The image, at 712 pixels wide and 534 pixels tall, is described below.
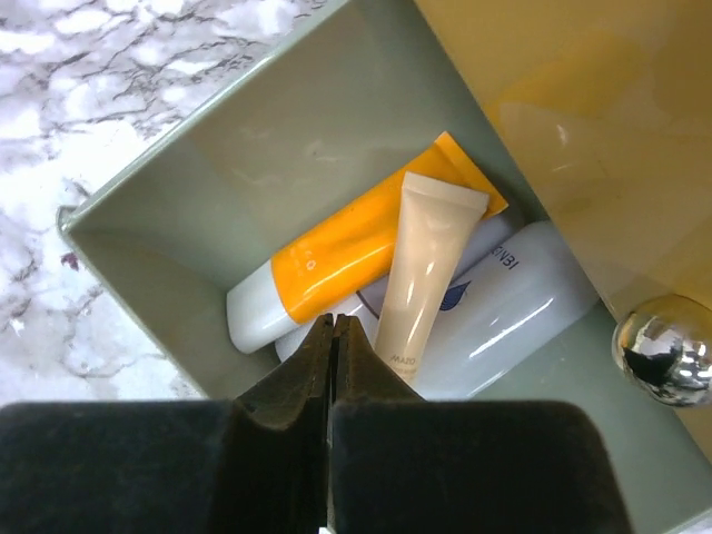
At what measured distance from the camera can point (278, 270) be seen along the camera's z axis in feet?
0.581

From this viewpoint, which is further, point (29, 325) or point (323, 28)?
point (29, 325)

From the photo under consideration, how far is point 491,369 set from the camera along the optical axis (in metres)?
0.177

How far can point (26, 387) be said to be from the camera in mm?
227

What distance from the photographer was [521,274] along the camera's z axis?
169 millimetres

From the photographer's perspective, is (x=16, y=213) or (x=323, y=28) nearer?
(x=323, y=28)

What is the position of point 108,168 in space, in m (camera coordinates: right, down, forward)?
(-0.120, -0.049, 0.206)

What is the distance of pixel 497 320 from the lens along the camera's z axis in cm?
17.1

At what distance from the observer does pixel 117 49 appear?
19.6 centimetres

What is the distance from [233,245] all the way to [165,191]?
4.3cm

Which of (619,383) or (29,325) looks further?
(29,325)

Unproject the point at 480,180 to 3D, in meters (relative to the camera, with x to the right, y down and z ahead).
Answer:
(0.046, -0.034, 0.168)

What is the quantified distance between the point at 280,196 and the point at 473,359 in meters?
0.100

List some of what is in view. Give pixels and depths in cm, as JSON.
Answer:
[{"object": "orange tube", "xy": [356, 249], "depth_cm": 16.6}, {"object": "shiny metal knob", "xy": [664, 346], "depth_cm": 8.6}, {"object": "beige tube", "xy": [421, 261], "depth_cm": 14.9}, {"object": "small grey-green box", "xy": [221, 156], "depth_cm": 14.0}, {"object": "white tube", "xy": [517, 307], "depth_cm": 16.9}]

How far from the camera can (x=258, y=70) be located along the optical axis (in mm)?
119

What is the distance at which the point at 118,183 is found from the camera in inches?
4.95

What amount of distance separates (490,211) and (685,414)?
0.089m

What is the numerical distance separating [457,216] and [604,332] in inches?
3.75
